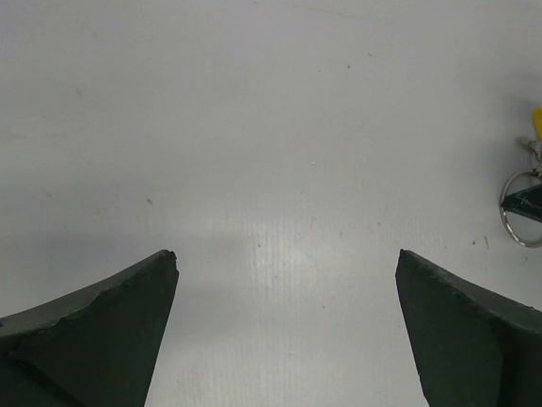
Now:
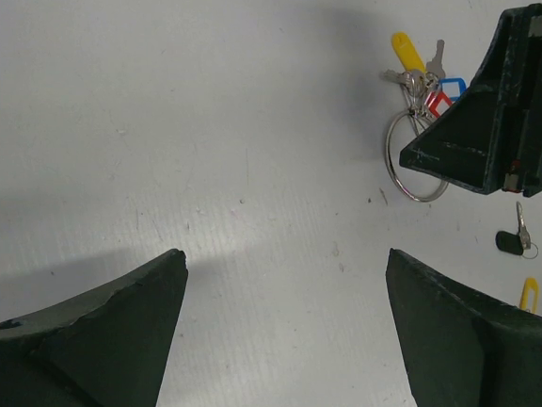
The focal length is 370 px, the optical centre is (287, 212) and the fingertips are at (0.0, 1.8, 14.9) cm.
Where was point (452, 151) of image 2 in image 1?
out of view
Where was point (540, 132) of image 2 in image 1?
out of view
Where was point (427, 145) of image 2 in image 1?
[534, 196]
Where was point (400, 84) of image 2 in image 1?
[530, 149]
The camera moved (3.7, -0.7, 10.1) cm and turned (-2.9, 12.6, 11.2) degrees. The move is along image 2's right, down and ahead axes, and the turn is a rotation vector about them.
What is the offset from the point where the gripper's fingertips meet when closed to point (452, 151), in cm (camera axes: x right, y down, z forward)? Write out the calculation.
Same point in image 1: out of view, so can't triangulate
Depth ≈ 24.4 cm
Right of the camera = (x - centre x) · depth / focal length = (452 - 287) · 24.4 / 370 = 10.9 cm
Down from the camera = (y - centre y) · depth / focal length = (151 - 212) · 24.4 / 370 = -4.0 cm
Offset = (right, down, depth) - fingertips = (10.9, -4.0, 24.4) - (0.0, 1.8, 14.9) = (10.9, -5.8, 9.5) cm
Between the fingers? no
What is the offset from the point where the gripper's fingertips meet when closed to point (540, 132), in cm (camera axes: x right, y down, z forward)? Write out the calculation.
Same point in image 1: out of view, so can't triangulate
Depth ≈ 18.8 cm
Right of the camera = (x - centre x) · depth / focal length = (540 - 287) · 18.8 / 370 = 12.9 cm
Down from the camera = (y - centre y) · depth / focal length = (132 - 212) · 18.8 / 370 = -4.1 cm
Offset = (right, down, depth) - fingertips = (12.9, -4.1, 18.8) - (0.0, 1.8, 14.9) = (12.9, -5.9, 3.9) cm
Between the fingers? no
